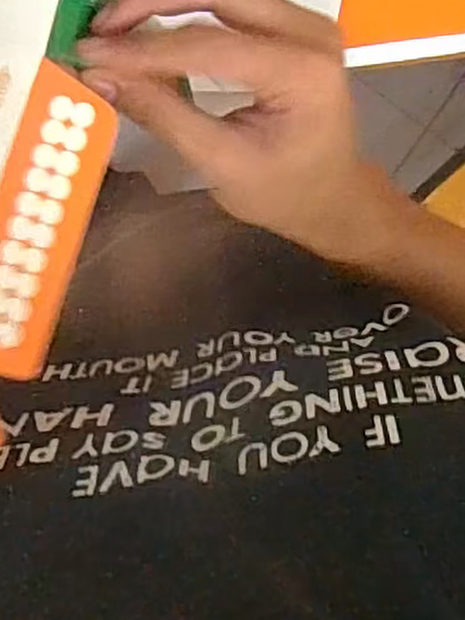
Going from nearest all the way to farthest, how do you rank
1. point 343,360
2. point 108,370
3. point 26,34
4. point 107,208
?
point 26,34 → point 343,360 → point 108,370 → point 107,208

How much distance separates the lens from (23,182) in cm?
24.2

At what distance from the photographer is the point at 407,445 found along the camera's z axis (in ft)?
0.798

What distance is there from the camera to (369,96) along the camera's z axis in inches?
60.62

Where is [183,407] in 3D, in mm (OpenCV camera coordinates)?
(-18, 36, 289)

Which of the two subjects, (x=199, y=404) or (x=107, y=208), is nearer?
(x=199, y=404)

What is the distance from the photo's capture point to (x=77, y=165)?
23.9cm

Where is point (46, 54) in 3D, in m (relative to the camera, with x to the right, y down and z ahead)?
(-0.063, -0.087, 0.240)

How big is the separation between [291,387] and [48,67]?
143 mm

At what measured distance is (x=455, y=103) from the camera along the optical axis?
144.5 cm

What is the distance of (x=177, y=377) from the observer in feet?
1.003

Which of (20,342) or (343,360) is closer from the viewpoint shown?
(20,342)

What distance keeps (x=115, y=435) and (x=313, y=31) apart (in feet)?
0.543

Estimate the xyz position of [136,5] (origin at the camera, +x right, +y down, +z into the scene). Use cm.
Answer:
(-3.5, -10.9, 25.0)

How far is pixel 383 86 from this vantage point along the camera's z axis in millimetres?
1524

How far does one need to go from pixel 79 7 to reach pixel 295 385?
0.158 meters

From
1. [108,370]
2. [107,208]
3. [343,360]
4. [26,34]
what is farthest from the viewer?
[107,208]

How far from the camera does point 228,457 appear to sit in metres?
0.257

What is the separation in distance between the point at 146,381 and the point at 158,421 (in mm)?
29

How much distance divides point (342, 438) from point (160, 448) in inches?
2.48

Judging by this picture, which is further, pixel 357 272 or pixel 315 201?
pixel 357 272

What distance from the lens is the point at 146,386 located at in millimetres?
303

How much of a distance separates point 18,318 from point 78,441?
5.3 centimetres
